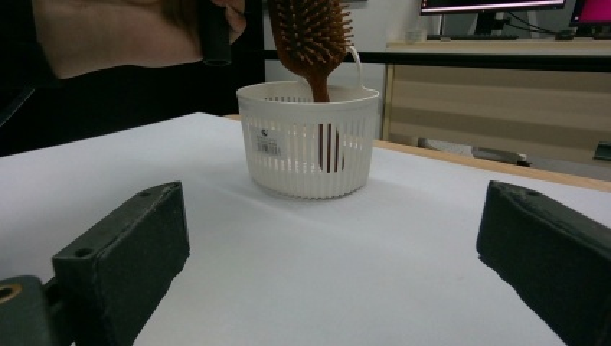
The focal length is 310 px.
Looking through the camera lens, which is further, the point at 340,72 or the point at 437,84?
the point at 340,72

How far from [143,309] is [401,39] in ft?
5.459

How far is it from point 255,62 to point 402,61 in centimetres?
81.3

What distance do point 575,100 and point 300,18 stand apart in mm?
1242

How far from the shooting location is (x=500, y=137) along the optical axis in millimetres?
1287

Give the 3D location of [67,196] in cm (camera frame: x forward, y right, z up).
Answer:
(34.1, -26.1, -2.7)

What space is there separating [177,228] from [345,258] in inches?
6.85

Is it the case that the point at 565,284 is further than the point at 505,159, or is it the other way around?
the point at 505,159

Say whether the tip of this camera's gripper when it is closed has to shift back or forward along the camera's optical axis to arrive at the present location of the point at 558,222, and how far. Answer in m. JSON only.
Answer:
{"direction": "back", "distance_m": 0.044}

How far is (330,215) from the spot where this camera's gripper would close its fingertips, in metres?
0.191

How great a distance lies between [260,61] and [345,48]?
1.430m

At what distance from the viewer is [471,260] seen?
23.6cm

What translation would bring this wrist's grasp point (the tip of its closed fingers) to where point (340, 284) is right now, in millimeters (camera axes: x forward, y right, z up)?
(103, 16, -71)

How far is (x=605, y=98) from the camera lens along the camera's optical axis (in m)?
1.047

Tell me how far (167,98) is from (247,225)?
118.3cm

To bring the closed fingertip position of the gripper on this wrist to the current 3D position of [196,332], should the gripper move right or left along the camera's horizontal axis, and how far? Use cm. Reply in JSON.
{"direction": "left", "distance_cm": 7.2}

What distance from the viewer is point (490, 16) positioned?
5.084ft

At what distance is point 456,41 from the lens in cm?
132.6

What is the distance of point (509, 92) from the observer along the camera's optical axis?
3.943 feet

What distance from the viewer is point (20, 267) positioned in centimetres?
23.5

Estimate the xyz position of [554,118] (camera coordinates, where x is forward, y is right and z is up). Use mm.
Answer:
(1152, 924, 198)

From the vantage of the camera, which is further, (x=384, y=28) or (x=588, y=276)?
(x=384, y=28)

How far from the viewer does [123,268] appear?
66 millimetres

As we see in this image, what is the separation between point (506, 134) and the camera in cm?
126.8

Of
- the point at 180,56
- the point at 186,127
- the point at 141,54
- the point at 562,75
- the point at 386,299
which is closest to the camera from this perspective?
the point at 386,299

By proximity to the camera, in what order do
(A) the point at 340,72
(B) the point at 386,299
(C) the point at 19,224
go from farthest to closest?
(A) the point at 340,72
(C) the point at 19,224
(B) the point at 386,299

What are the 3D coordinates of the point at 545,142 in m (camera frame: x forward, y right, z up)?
(1.199, 0.928, 0.117)
